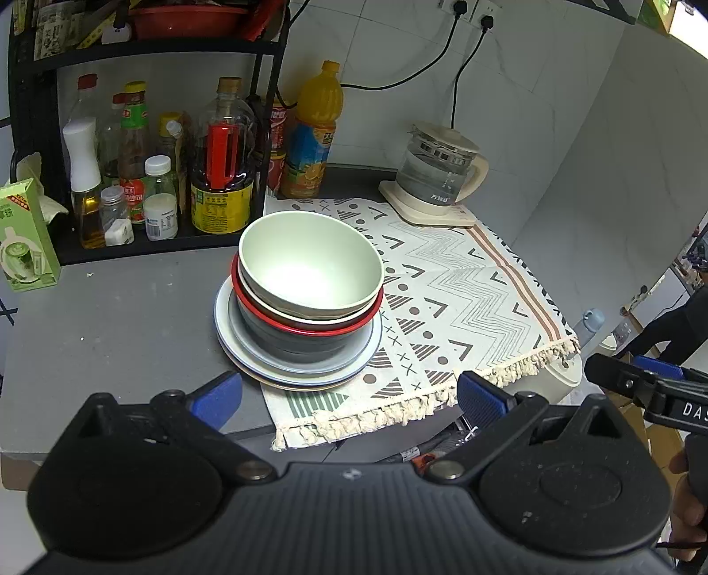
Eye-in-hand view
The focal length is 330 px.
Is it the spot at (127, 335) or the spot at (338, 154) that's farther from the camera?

the spot at (338, 154)

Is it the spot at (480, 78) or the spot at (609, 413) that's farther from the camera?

the spot at (480, 78)

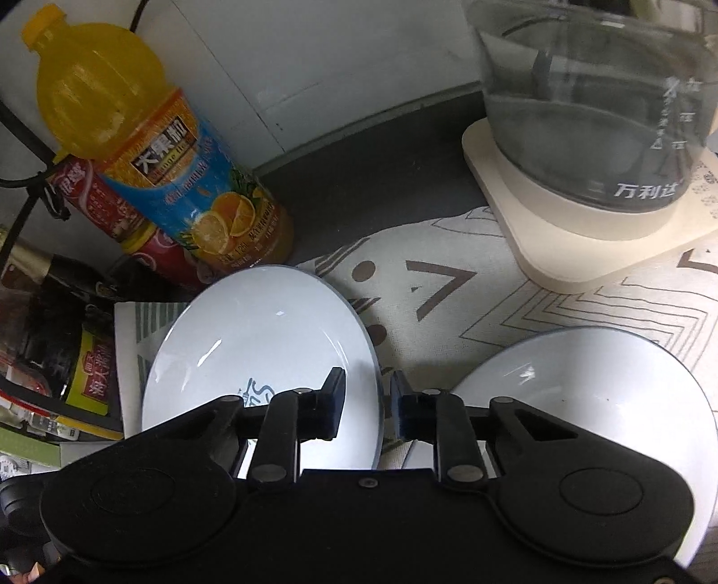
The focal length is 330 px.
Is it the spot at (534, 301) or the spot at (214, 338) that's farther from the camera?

the spot at (214, 338)

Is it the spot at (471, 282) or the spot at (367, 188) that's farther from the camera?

the spot at (367, 188)

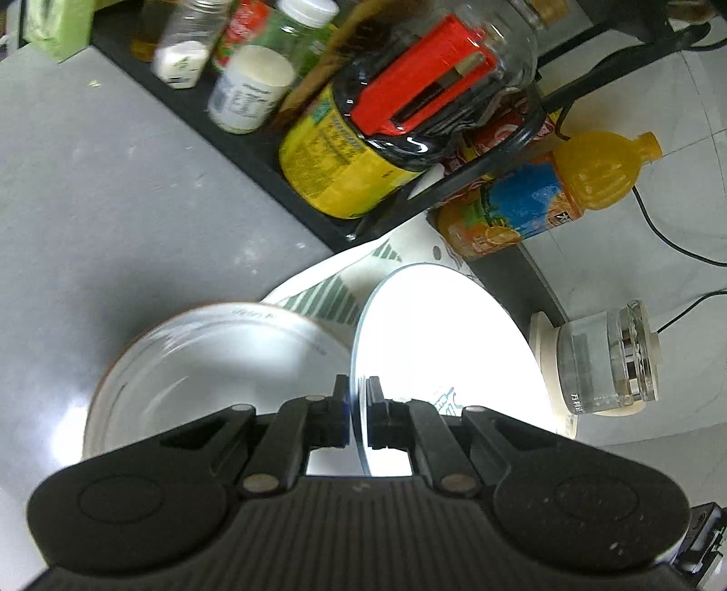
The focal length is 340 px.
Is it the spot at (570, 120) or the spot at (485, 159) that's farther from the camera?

the spot at (570, 120)

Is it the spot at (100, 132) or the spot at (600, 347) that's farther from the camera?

the spot at (600, 347)

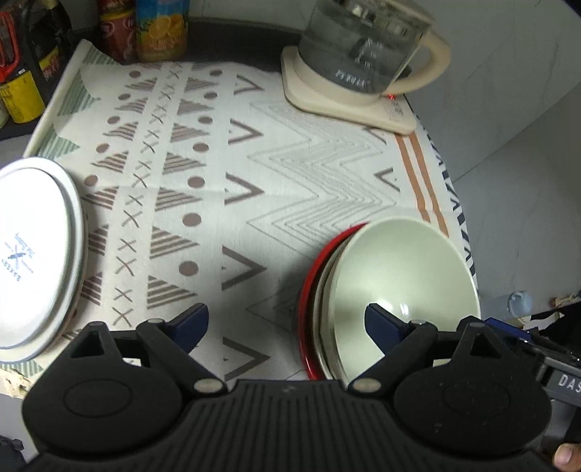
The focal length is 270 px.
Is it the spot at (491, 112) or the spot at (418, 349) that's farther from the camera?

the spot at (491, 112)

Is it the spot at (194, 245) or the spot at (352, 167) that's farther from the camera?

the spot at (352, 167)

